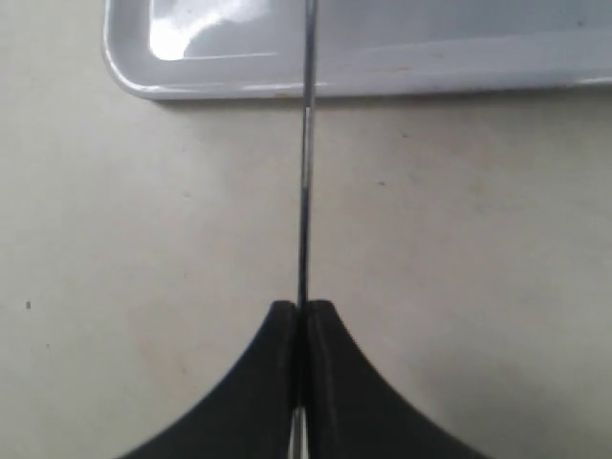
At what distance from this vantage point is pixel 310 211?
0.599 feet

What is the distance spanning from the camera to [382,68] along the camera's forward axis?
0.17 metres

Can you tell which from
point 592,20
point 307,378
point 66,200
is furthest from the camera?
point 66,200

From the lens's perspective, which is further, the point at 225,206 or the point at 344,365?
the point at 225,206

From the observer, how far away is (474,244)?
6.24 inches

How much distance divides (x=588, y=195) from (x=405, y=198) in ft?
0.18

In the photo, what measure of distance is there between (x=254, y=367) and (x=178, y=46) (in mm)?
168

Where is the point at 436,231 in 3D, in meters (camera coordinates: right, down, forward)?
(0.046, 0.008, 0.164)

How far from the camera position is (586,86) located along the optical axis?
144 millimetres

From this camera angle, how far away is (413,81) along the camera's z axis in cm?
16.2

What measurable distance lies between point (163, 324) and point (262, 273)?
0.175ft

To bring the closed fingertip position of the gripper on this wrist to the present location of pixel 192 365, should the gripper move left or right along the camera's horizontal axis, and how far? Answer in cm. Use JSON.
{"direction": "left", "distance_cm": 4.6}

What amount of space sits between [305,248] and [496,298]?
0.07m

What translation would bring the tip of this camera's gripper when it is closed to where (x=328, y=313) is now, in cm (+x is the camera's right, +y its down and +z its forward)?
(0.6, -0.8, -1.2)

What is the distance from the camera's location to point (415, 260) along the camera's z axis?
16.6cm

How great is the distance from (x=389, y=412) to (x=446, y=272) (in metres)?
0.10

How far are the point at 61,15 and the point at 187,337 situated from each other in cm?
17.7

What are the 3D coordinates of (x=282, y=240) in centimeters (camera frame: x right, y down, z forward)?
(-0.9, 1.2, 18.6)

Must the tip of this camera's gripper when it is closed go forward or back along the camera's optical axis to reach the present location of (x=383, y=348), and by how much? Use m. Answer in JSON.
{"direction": "forward", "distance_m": 0.047}

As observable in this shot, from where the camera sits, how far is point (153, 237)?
211 mm

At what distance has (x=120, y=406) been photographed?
0.21 m

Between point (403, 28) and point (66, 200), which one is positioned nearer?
point (403, 28)

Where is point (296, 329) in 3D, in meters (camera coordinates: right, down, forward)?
(-0.002, 0.025, 0.101)

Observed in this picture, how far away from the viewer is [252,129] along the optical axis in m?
0.20

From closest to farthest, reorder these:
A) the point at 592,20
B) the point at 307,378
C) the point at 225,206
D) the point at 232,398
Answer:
the point at 232,398
the point at 307,378
the point at 592,20
the point at 225,206

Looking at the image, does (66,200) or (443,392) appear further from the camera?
(66,200)

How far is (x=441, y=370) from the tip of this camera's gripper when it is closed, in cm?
6.5
